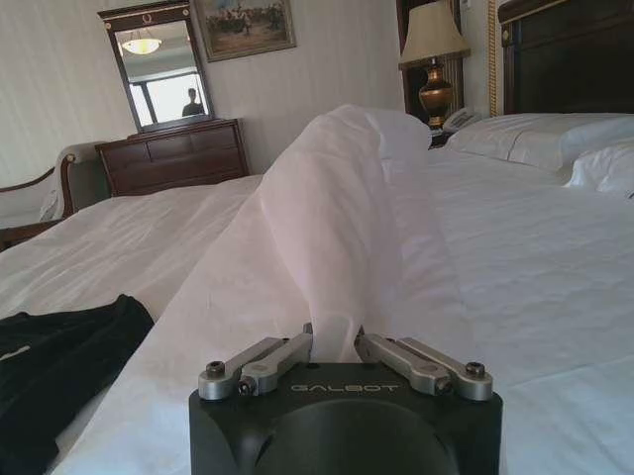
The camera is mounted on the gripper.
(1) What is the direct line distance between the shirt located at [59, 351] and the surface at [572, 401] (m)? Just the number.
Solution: 0.59
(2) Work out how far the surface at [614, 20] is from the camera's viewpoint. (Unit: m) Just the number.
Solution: 1.34
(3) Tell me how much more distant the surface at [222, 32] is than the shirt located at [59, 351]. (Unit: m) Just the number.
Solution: 2.83
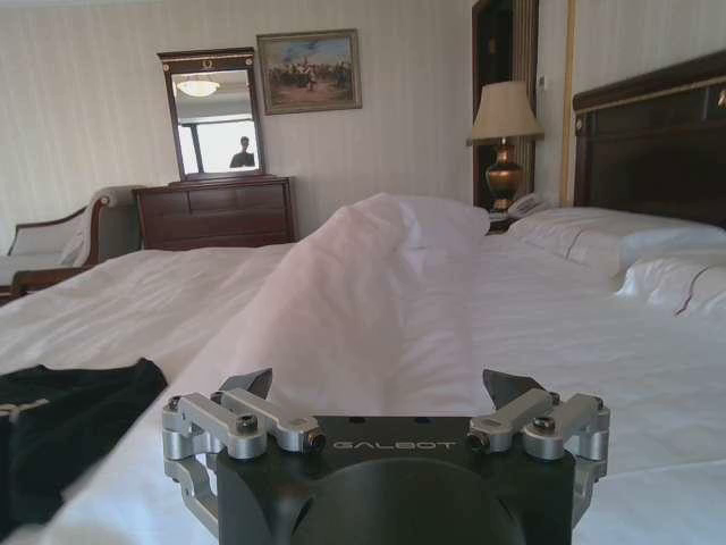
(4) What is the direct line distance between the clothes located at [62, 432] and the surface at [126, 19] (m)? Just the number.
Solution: 3.87
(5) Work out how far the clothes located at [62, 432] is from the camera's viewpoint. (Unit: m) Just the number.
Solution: 0.52
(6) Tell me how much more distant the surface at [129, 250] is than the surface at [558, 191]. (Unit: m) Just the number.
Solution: 1.14
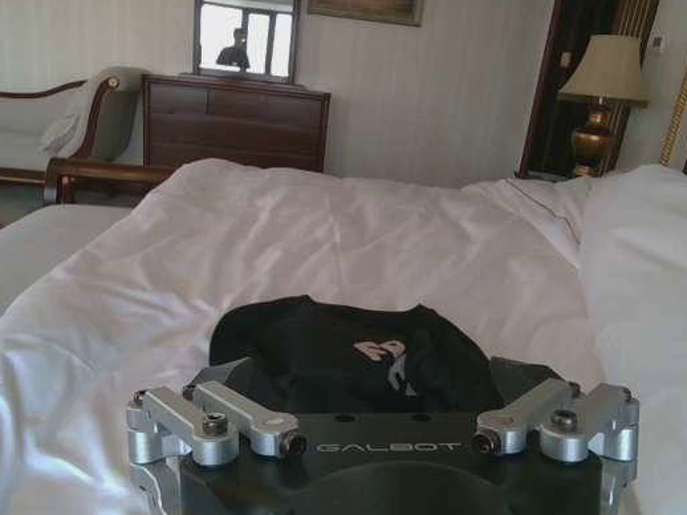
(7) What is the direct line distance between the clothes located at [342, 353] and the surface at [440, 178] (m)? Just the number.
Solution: 3.56
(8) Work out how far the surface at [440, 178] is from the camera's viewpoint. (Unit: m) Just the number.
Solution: 4.00
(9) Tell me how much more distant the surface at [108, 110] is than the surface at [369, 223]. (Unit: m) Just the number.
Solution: 1.69
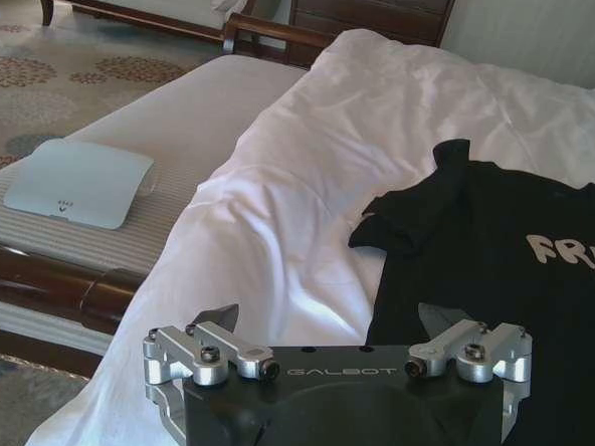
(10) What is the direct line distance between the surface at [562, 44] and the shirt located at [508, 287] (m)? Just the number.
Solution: 3.63
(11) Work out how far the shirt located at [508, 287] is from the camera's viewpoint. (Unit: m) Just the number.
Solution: 0.39
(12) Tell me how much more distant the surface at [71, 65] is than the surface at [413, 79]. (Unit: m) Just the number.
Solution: 1.45
